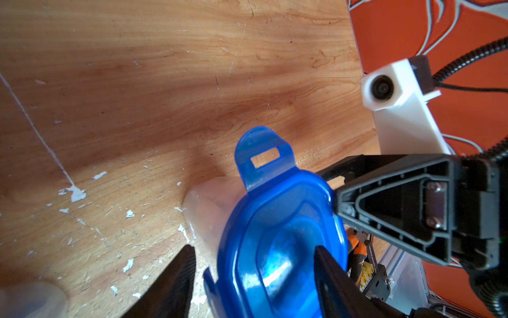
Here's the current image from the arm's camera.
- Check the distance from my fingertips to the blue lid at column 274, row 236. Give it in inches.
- 0.5 in
